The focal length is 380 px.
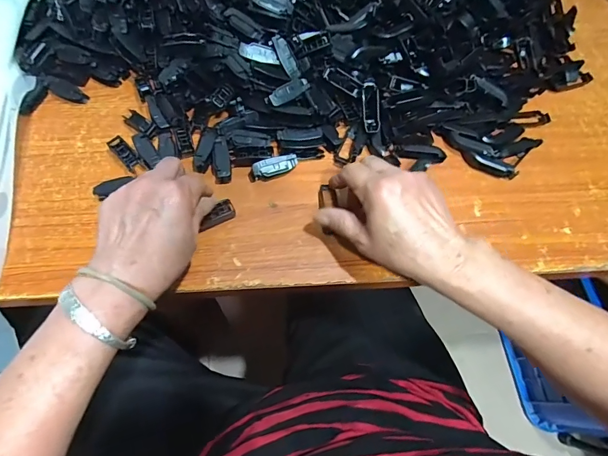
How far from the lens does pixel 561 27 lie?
1.702ft

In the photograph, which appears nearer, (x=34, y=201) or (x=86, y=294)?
(x=86, y=294)

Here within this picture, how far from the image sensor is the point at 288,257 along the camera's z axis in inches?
14.74

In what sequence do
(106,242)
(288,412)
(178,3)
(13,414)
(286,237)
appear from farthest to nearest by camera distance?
(178,3)
(286,237)
(288,412)
(106,242)
(13,414)

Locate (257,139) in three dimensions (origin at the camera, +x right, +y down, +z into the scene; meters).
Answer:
(-0.051, -0.096, 0.409)

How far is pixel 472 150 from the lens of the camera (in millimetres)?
424

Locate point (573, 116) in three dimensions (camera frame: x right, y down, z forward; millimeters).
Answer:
(314, -131, 474)

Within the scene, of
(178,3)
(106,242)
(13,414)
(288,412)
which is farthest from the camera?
(178,3)

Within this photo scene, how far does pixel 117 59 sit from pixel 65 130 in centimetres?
10.0

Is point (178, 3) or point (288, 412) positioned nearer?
point (288, 412)

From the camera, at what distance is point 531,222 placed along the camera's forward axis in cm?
41.5

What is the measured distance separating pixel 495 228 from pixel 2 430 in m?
0.442

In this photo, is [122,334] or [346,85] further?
[346,85]

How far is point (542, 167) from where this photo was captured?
0.443 metres

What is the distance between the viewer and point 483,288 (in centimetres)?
30.0

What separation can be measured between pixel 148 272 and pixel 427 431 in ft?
0.853

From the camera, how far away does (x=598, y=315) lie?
295 millimetres

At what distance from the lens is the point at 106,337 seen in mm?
247

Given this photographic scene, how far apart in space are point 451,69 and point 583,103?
184mm

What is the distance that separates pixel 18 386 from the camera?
0.753 feet

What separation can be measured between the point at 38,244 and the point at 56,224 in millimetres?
24

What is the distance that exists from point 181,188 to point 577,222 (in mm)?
399

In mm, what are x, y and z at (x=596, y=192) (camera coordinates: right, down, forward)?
(313, -39, 435)
